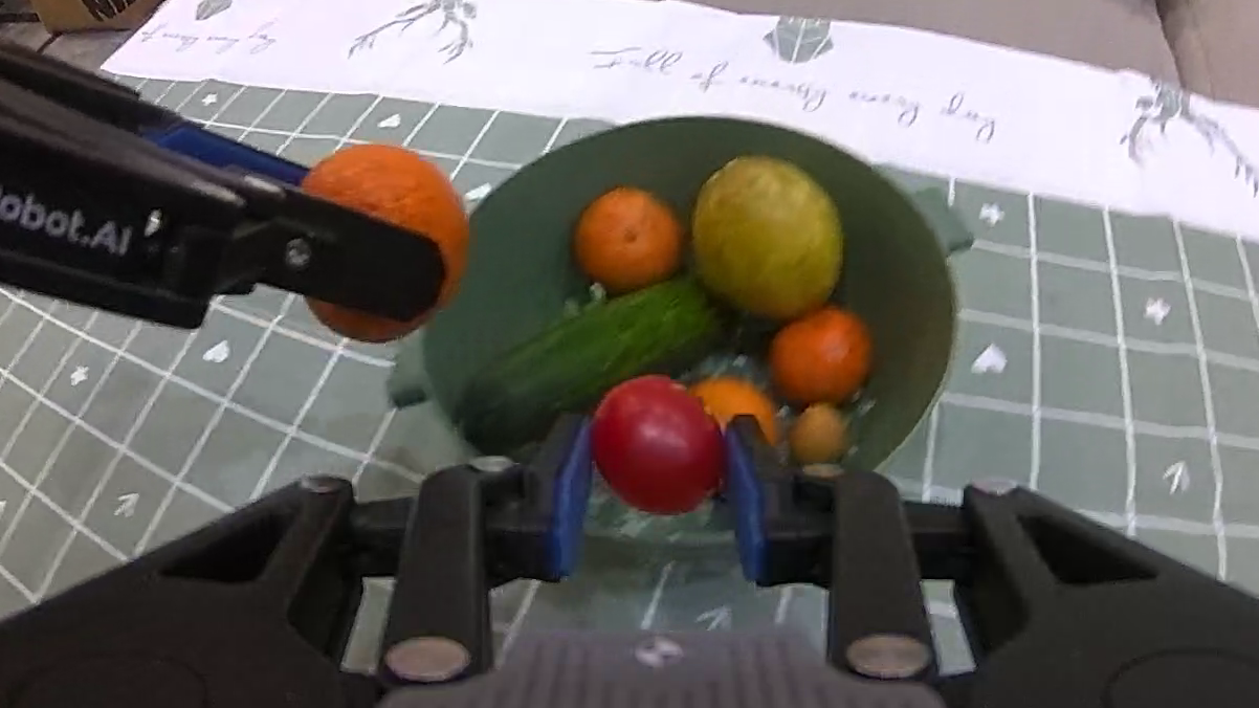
Operator: vertically in the picture, does the green bowl located at (522, 281) go down or up to reach the small red fruit located at (656, 441)?
Robot: Down.
Operator: Is the small red fruit located at (656, 441) over 1 centimeter across?
Robot: Yes.
Operator: The cucumber located at (661, 328) needs to end up where the green bowl located at (522, 281) is; how far left/right, up/down and forward/back should it go by the camera's axes? Roughly is fine.
Robot: Left: 6 centimeters; up: 2 centimeters; forward: 3 centimeters.
Operator: which direction in depth does the cucumber travel to get to the small red fruit located at (656, 441): farther from the camera or closer to it?
Robot: Closer.
